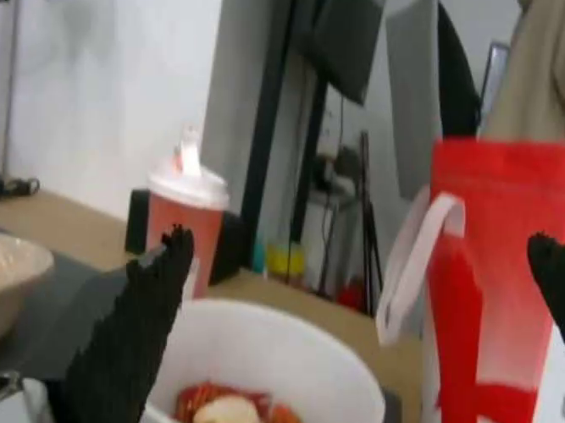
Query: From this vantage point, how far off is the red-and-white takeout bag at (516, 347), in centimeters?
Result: 25.1 cm
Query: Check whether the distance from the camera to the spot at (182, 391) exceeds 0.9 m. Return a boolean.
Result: false
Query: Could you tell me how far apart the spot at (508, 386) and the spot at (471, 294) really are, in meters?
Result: 0.054 m
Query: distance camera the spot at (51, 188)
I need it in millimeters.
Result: 1111 mm
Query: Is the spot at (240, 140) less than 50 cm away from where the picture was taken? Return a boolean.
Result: false
